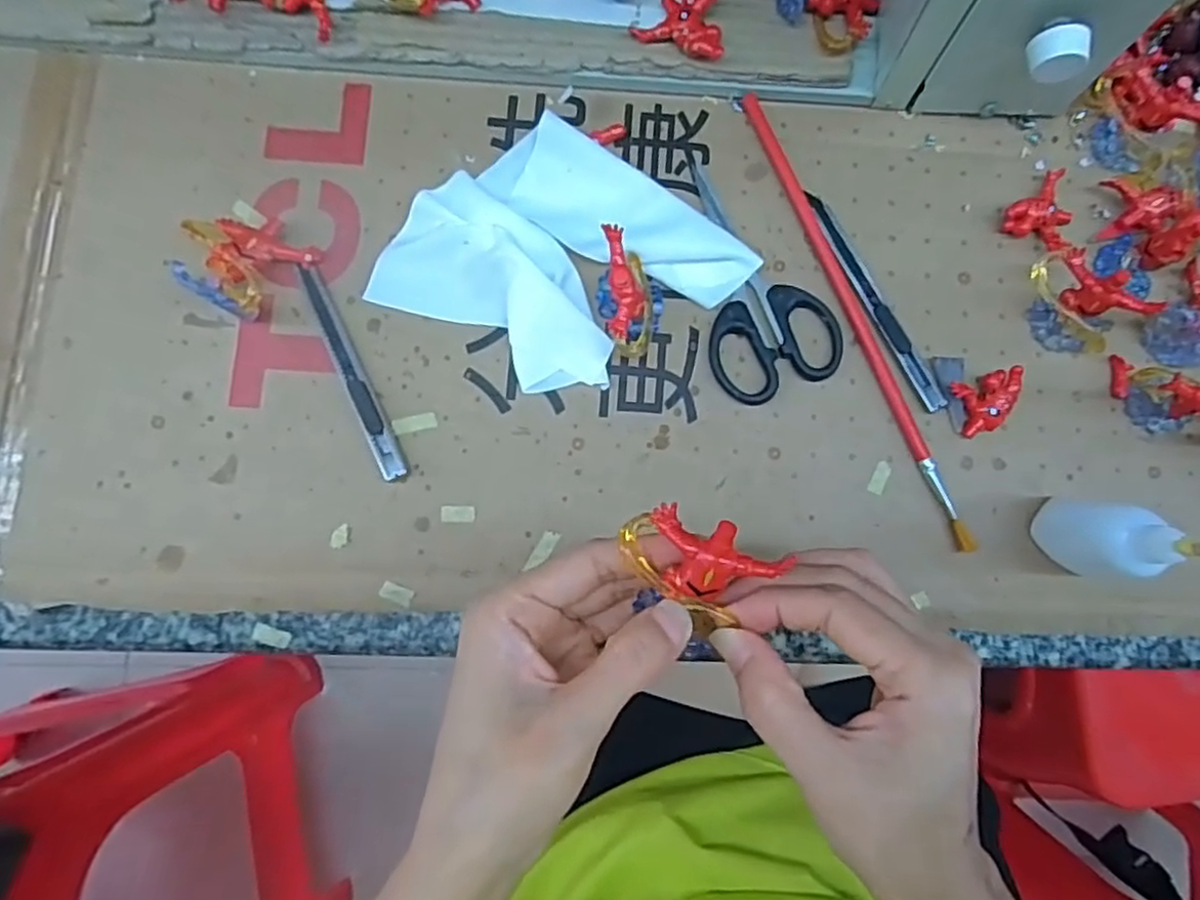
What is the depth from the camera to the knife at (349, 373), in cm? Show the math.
Edge pixels: (309, 265), (399, 481)
Actual span parallel to the image plane ≈ 11.4 cm
Span in pixels = √((399 - 309)² + (481 - 265)²) = 234 px
Focal length ≈ 710 px
Depth = focal length · actual span / span in pixels = 710 · 11.4 / 234 = 34.6 cm
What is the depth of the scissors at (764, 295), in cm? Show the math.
Edge pixels: (698, 155), (726, 392)
Actual span parallel to the image plane ≈ 12.4 cm
Span in pixels = √((726 - 698)² + (392 - 155)²) = 239 px
Depth = focal length · actual span / span in pixels = 710 · 12.4 / 239 = 36.8 cm
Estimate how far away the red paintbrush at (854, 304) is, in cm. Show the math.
Edge pixels: (747, 94), (969, 552)
Actual span parallel to the image plane ≈ 26.4 cm
Span in pixels = √((969 - 747)² + (552 - 94)²) = 509 px
Depth = focal length · actual span / span in pixels = 710 · 26.4 / 509 = 36.8 cm
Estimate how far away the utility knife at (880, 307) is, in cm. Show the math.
Edge pixels: (807, 191), (940, 411)
Actual span parallel to the image plane ≈ 13.5 cm
Span in pixels = √((940 - 807)² + (411 - 191)²) = 257 px
Depth = focal length · actual span / span in pixels = 710 · 13.5 / 257 = 37.3 cm
